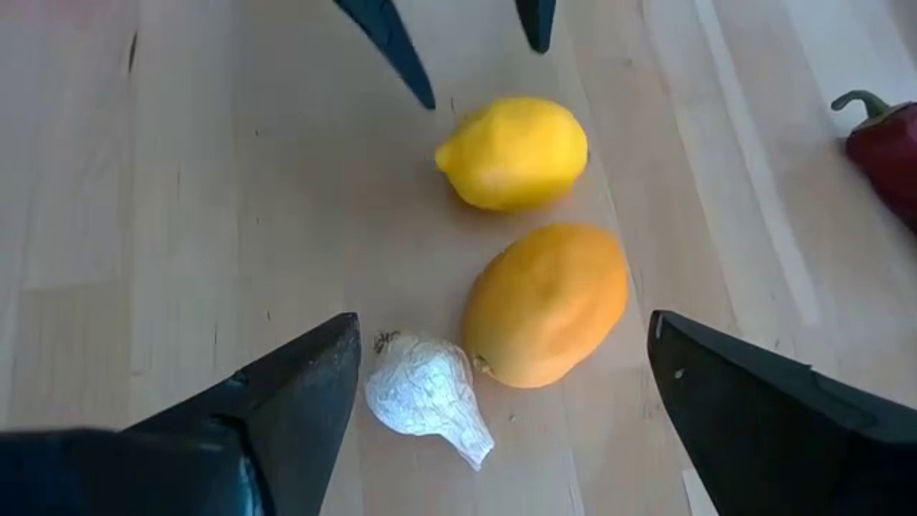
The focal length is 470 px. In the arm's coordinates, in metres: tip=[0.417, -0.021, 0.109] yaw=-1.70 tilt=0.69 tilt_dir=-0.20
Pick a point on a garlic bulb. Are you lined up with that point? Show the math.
Garlic bulb: pixel (423, 394)
Where the gripper would land if it went straight down: (471, 368)
Gap right in the picture: about -0.019 m
Gap up in the picture: about -0.011 m
Picture right, in the arm's axes = (cos(yaw), sin(yaw)) = (cos(-1.70), sin(-1.70)) = (-0.129, -0.992)
Picture up, in the arm's axes = (-sin(yaw), cos(yaw)) = (0.992, -0.129)
Move = gap right * picture right + gap up * picture up = -0.019 * (-0.129, -0.992) + (-0.011) * (0.992, -0.129) = (-0.008, 0.020) m
New position = tip + move = (0.417, -0.021) + (-0.008, 0.020) = (0.409, -0.001) m
Distance to move = sqrt((-0.008)^2 + 0.020^2) = 0.022 m
Lined up (within 0.02 m)? 0.022 >= 0.02, so no
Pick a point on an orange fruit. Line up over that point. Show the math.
Orange fruit: pixel (549, 304)
Where the gripper would land if it went straight down: (471, 368)
Gap right in the picture: about 0.028 m
Gap up in the picture: about 0.021 m
Picture right, in the arm's axes = (cos(yaw), sin(yaw)) = (cos(-1.70), sin(-1.70)) = (-0.129, -0.992)
Picture up, in the arm's axes = (-sin(yaw), cos(yaw)) = (0.992, -0.129)
Move = gap right * picture right + gap up * picture up = 0.028 * (-0.129, -0.992) + 0.021 * (0.992, -0.129) = (0.017, -0.030) m
New position = tip + move = (0.417, -0.021) + (0.017, -0.030) = (0.434, -0.051) m
Distance to move = sqrt(0.017^2 + (-0.030)^2) = 0.034 m
Lined up before moving (within 0.02 m)? 0.034 >= 0.02, so no
